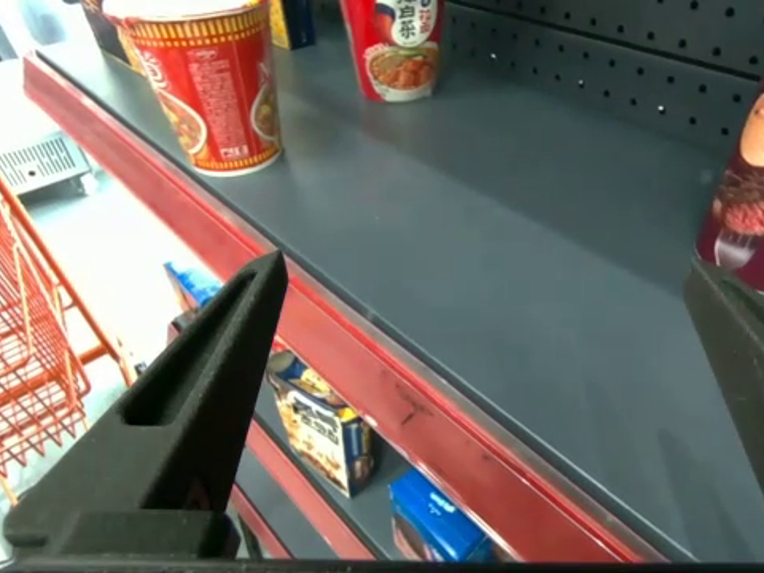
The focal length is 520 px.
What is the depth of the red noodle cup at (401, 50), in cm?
42.9
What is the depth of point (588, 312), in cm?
26.6
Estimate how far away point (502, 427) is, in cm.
22.3
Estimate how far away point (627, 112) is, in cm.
42.7
